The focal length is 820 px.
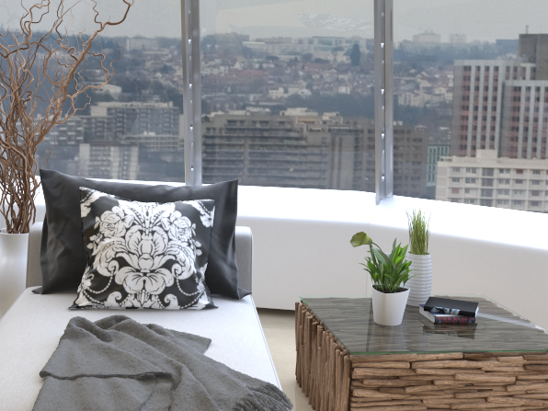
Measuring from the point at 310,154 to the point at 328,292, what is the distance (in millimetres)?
954

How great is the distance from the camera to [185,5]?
485 centimetres

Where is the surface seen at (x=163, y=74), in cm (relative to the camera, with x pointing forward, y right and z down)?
(534, -73, -87)

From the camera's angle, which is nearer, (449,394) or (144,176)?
(449,394)

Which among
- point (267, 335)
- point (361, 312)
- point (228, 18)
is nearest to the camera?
point (361, 312)

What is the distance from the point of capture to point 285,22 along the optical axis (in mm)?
5132

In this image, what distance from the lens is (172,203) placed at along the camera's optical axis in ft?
12.5

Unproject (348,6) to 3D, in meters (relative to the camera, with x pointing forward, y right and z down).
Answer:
(5.07, 0.46, -1.24)

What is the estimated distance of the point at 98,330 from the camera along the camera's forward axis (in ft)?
9.99

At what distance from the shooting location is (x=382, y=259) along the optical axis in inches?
143

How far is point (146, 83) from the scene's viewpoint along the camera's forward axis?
17.6 feet

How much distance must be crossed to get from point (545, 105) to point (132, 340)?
9.46 feet

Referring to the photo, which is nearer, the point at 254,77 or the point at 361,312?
the point at 361,312

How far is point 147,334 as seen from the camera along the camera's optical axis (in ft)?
9.94

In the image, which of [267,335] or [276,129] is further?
[276,129]

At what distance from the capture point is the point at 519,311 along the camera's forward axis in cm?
458

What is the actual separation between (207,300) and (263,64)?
6.90 feet

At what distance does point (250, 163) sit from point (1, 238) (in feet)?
5.86

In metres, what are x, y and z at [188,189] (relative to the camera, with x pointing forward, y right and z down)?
(4.04, -0.42, -0.08)

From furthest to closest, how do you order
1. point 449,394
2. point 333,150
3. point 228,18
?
point 333,150 → point 228,18 → point 449,394

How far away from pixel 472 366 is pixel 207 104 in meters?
2.72

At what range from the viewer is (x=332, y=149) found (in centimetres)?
547

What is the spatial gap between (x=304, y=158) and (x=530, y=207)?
1.45 meters
